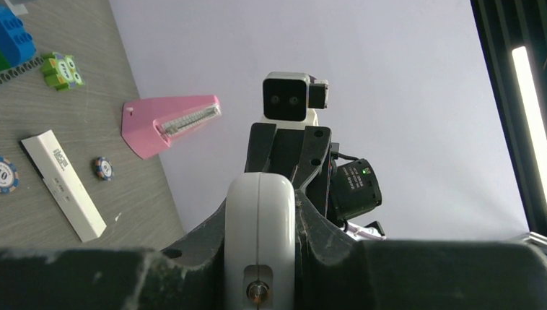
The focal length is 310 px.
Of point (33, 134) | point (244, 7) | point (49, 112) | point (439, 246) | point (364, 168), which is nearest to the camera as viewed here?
point (439, 246)

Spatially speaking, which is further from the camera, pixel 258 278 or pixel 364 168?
pixel 364 168

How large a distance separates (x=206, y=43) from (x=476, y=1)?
2.611m

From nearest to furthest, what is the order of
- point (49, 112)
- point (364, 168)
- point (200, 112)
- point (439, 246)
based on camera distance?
point (439, 246)
point (364, 168)
point (49, 112)
point (200, 112)

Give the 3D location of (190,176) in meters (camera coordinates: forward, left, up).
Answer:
(0.849, 0.225, -0.059)

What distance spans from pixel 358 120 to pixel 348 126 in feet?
0.102

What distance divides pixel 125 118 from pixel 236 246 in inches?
25.98

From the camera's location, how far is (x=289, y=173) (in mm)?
260

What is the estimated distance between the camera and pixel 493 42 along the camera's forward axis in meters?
2.458

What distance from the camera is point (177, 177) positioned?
847 millimetres

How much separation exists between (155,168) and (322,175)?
59.7cm

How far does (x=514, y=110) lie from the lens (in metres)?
2.426

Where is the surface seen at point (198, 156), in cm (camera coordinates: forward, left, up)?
(84.6, 20.4, -0.4)

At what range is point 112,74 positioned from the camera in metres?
0.670

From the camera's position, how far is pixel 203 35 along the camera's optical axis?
0.827 metres

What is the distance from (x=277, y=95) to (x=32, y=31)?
1.336 ft

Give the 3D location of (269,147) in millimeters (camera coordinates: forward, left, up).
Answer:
(259, 3, 7)

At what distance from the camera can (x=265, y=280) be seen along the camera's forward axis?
0.234ft

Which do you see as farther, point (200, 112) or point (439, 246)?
point (200, 112)

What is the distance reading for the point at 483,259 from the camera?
34 millimetres

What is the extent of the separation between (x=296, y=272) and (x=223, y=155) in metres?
0.785

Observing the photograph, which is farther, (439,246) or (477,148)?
(477,148)

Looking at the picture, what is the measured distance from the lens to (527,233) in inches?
34.90
